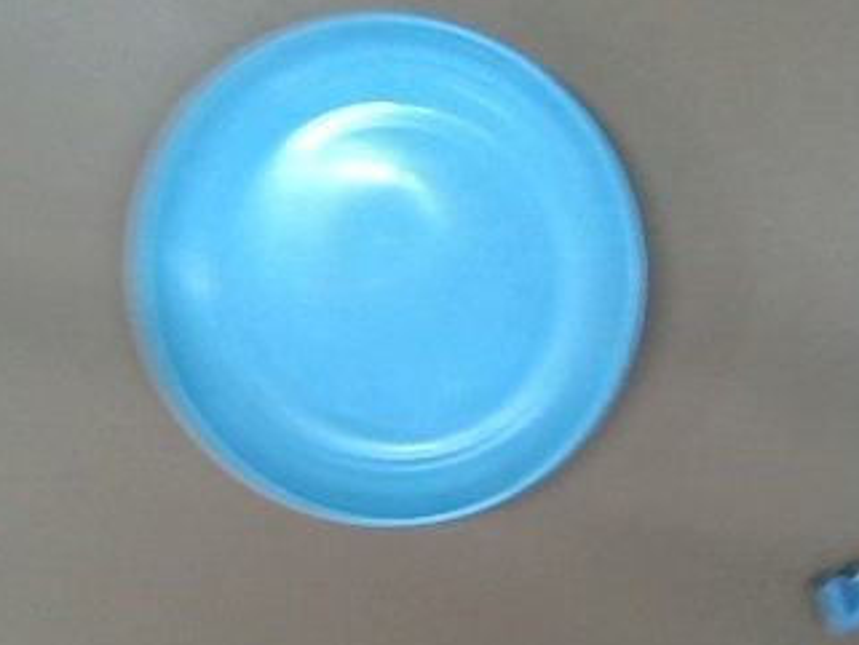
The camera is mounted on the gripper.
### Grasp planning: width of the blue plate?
8.0in

